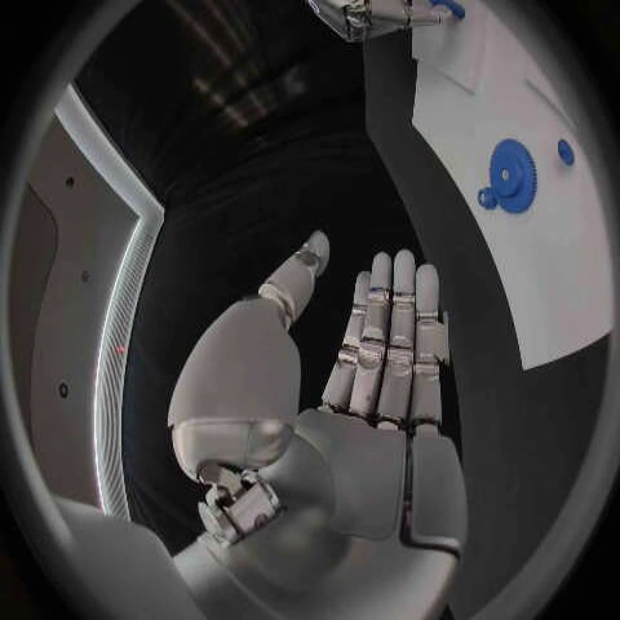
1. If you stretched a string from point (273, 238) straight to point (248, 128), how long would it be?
71 cm.
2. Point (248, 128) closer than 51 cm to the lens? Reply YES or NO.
NO.
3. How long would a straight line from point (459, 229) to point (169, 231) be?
161 cm.
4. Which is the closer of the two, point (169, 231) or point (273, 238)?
Point (273, 238).
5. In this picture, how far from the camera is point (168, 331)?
80 cm.
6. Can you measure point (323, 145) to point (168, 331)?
126 cm.
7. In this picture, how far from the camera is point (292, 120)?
87 cm.
